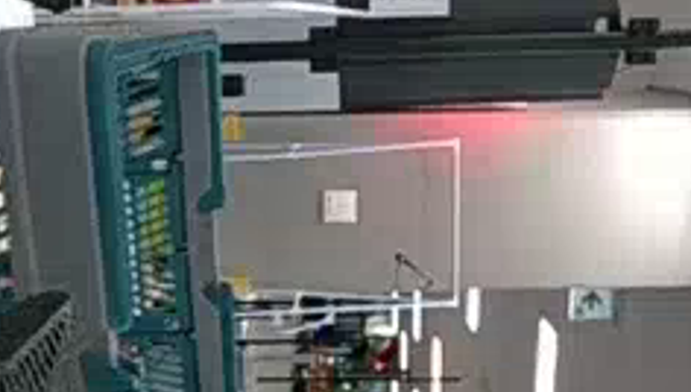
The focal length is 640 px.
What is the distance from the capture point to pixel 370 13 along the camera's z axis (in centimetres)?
155.4

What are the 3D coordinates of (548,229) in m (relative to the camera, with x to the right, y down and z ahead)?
(0.777, 0.125, 2.482)

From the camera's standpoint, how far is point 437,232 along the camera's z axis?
2.469 m

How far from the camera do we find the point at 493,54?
156.3 cm

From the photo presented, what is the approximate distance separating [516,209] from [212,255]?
6.508 ft

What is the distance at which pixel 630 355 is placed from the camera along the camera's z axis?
133.52 inches

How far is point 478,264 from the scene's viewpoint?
2.526 meters

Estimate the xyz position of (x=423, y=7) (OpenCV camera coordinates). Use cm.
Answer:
(19.2, -47.0, 155.6)

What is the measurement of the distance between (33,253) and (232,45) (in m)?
1.278

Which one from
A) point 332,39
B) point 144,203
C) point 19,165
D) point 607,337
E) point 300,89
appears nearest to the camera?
point 19,165

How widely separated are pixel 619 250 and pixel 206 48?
2.308 metres

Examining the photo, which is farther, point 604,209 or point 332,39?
point 604,209

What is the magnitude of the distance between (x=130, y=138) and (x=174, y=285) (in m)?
0.157

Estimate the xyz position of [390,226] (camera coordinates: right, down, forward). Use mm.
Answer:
(171, 114, 2462)

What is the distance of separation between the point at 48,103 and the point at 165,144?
0.292 meters

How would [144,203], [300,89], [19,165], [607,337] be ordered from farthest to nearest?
1. [607,337]
2. [300,89]
3. [144,203]
4. [19,165]

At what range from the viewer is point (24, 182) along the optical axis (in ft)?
1.053

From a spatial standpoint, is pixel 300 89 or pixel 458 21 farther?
pixel 300 89

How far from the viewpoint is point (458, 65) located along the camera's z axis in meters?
1.603

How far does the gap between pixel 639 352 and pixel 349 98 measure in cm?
243.4

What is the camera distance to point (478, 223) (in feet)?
8.140

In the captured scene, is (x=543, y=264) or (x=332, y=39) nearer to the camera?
(x=332, y=39)

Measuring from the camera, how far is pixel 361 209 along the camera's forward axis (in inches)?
96.22
